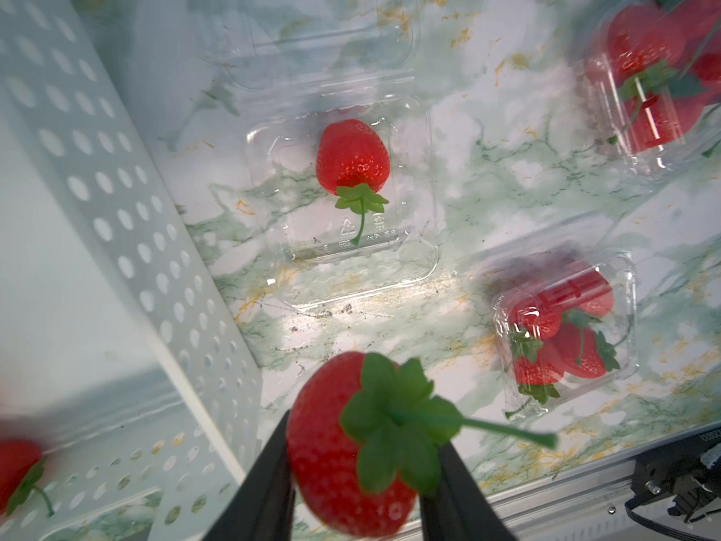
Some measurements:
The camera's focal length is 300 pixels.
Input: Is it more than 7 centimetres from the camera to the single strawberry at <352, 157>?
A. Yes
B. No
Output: A
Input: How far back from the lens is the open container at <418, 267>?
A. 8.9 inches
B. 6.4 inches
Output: A
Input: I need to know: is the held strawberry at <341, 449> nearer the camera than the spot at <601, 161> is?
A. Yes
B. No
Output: A
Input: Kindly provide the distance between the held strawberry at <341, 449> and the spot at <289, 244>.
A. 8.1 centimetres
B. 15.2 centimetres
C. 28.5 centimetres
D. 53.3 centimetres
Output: B
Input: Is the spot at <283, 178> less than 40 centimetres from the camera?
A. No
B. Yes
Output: B
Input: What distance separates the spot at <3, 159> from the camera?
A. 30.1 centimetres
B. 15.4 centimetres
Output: B
